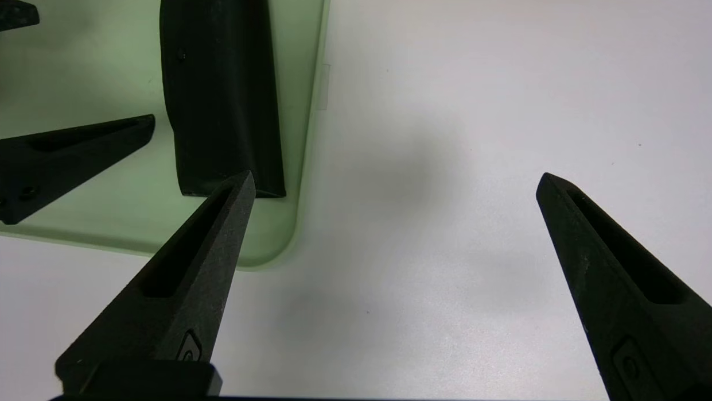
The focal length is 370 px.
Camera distance of the surface at column 152, row 353 in cm? Reply in plain English. I'd estimate 6.1 centimeters.
Compute the depth of the surface at column 653, row 226 in camera coordinates. In cm, please. Reply in plain English. Approximately 22.3 centimeters.
distance from the surface at column 427, row 350 to the surface at column 629, row 77 in cm? Reply in plain English. It's about 21.4 centimeters.
Taking 50 centimeters as the threshold, is the surface at column 629, row 77 beyond it from the camera? (yes/no) no
